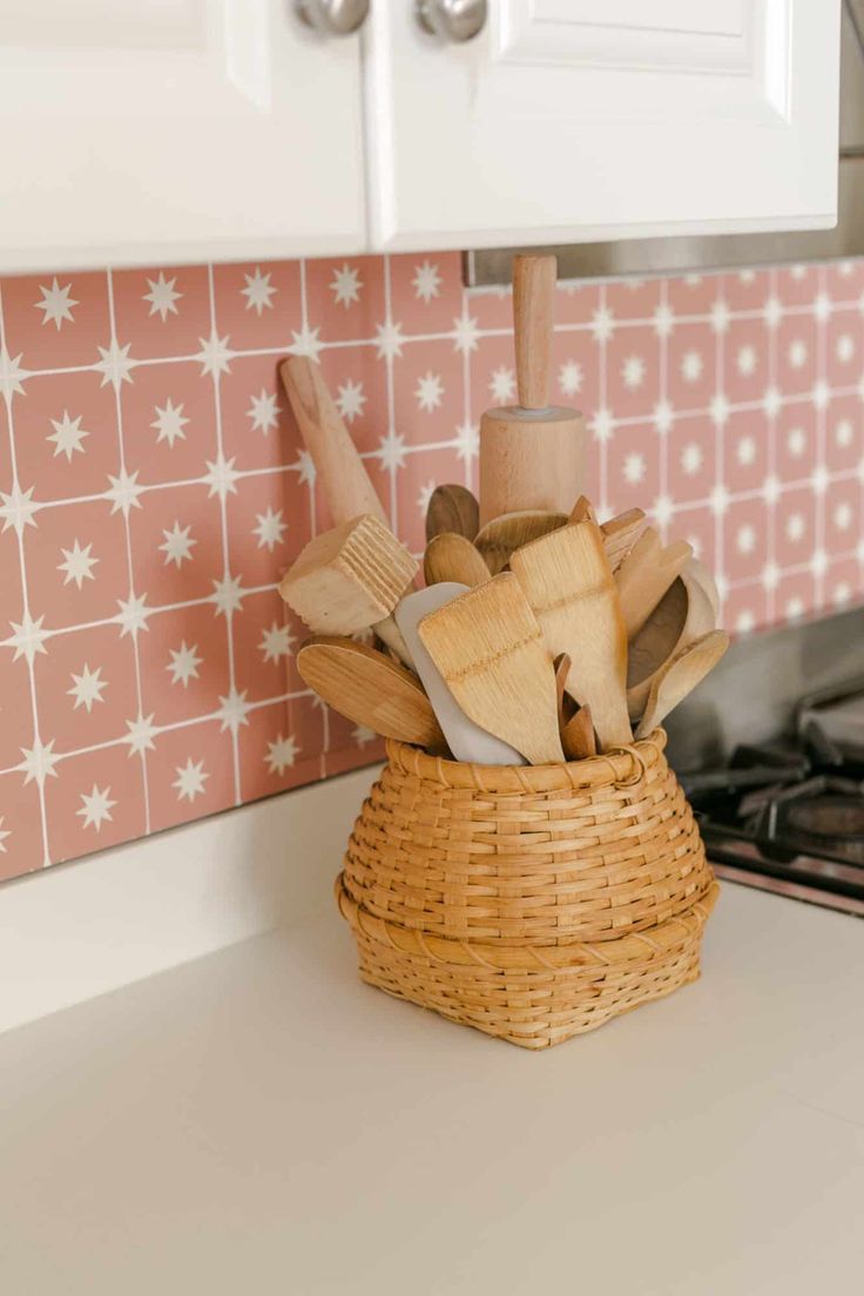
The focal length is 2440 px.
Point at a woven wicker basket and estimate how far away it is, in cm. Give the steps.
Pixel: (528, 888)
Endpoints: (337, 888), (715, 888)
Size in pixels = 715 − 337 = 378 px
True size ≈ 23.7 cm
Distance from the camera = focal length × true size / size in pixels = 2440 × 23.7 / 378 = 153.0 cm
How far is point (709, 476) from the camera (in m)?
2.07
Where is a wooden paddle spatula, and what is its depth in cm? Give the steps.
Pixel: (580, 621)
Endpoints: (552, 533), (620, 746)
Size in pixels = √((620 − 552)² + (746 − 533)²) = 224 px
True size ≈ 13.8 cm
Distance from the camera = focal length × true size / size in pixels = 2440 × 13.8 / 224 = 150.3 cm
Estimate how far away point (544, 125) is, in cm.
138.6
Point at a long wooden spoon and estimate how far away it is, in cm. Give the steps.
Pixel: (370, 689)
Endpoints: (303, 646), (446, 743)
Size in pixels = √((446 − 303)² + (743 − 646)²) = 173 px
True size ≈ 11.0 cm
Distance from the camera = focal length × true size / size in pixels = 2440 × 11.0 / 173 = 155.1 cm
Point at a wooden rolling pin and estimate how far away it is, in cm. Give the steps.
Pixel: (531, 425)
Endpoints: (528, 508), (537, 257)
Size in pixels = √((537 − 528)² + (508 − 257)²) = 251 px
True size ≈ 16.6 cm
Distance from the camera = focal length × true size / size in pixels = 2440 × 16.6 / 251 = 161.4 cm
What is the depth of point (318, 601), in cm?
151.7
